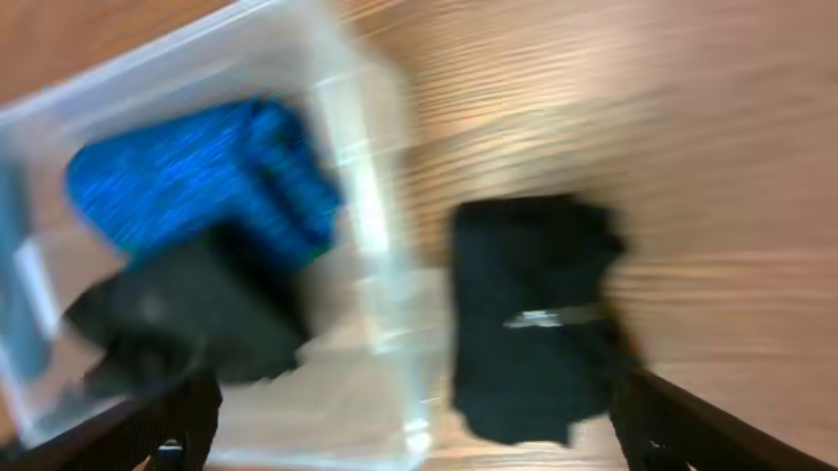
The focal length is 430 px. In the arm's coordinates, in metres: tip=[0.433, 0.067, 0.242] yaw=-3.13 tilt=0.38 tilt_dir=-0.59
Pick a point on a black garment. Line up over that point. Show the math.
Black garment: at (537, 247)
Where the gripper would land: (510, 224)
Gap right in the image ≈ 0.018 m
Gap up in the image ≈ -0.015 m
Image right, in the arm's axes = (cos(yaw), sin(yaw)) = (cos(-3.13), sin(-3.13)) = (-1.000, -0.012)
Image up, in the arm's axes = (-sin(yaw), cos(yaw)) = (0.012, -1.000)
Move = gap right × image right + gap up × image up = 0.018 × (-1.000, -0.012) + (-0.015) × (0.012, -1.000) = (-0.018, 0.015) m
Goal = tip + move = (0.433, 0.067) + (-0.018, 0.015) = (0.415, 0.082) m
Length of the move = √((-0.018)² + 0.015²) = 0.023 m
Lined up already (within 0.02 m)? 0.023 ≥ 0.02, so no
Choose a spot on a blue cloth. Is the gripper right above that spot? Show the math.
Blue cloth: at (216, 168)
Where the gripper would land: (510, 224)
Gap right in the image ≈ -0.225 m
Gap up in the image ≈ 0.033 m
Image right, in the arm's axes = (cos(yaw), sin(yaw)) = (cos(-3.13), sin(-3.13)) = (-1.000, -0.012)
Image up, in the arm's axes = (-sin(yaw), cos(yaw)) = (0.012, -1.000)
Move = gap right × image right + gap up × image up = -0.225 × (-1.000, -0.012) + 0.033 × (0.012, -1.000) = (0.225, -0.030) m
Goal = tip + move = (0.433, 0.067) + (0.225, -0.030) = (0.658, 0.037) m
Length of the move = √(0.225² + (-0.030)²) = 0.227 m
Lined up (within 0.02 m)? 0.227 ≥ 0.02, so no
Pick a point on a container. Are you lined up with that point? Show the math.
Container: at (335, 418)
Where the gripper would land: (510, 224)
Gap right in the image ≈ -0.169 m
Gap up in the image ≈ -0.221 m
Image right, in the arm's axes = (cos(yaw), sin(yaw)) = (cos(-3.13), sin(-3.13)) = (-1.000, -0.012)
Image up, in the arm's axes = (-sin(yaw), cos(yaw)) = (0.012, -1.000)
Move = gap right × image right + gap up × image up = -0.169 × (-1.000, -0.012) + (-0.221) × (0.012, -1.000) = (0.166, 0.223) m
Goal = tip + move = (0.433, 0.067) + (0.166, 0.223) = (0.599, 0.290) m
Length of the move = √(0.166² + 0.223²) = 0.278 m
Lined up (within 0.02 m)? 0.278 ≥ 0.02, so no
